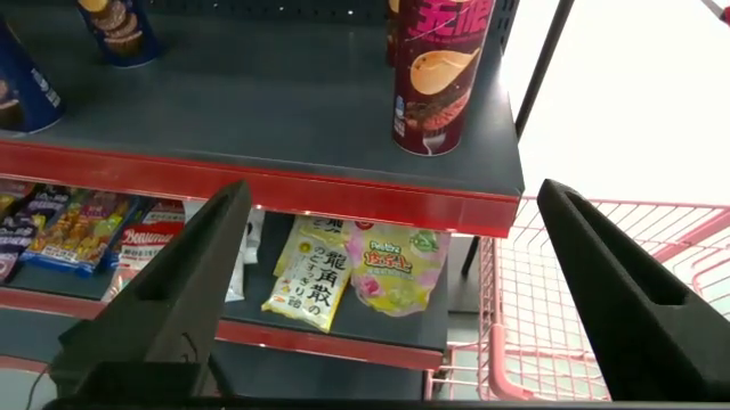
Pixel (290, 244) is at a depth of 29.5 in.
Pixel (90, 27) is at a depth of 16.1 in.
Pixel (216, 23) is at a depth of 21.0 in.
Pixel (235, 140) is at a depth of 14.0 in.
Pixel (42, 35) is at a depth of 20.4 in.
